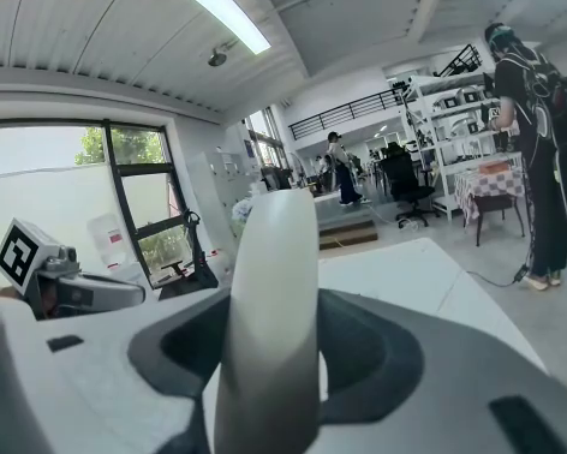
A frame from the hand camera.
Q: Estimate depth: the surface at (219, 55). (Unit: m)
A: I'd estimate 1.267 metres.
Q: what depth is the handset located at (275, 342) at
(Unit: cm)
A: Somewhere near 7.9 centimetres.
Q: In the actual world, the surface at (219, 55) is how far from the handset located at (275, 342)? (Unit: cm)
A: Just about 218.5 centimetres.
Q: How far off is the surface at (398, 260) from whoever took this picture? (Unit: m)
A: 0.542 metres from the camera.
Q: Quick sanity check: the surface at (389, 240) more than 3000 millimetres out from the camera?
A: No
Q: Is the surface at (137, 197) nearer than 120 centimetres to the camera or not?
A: No
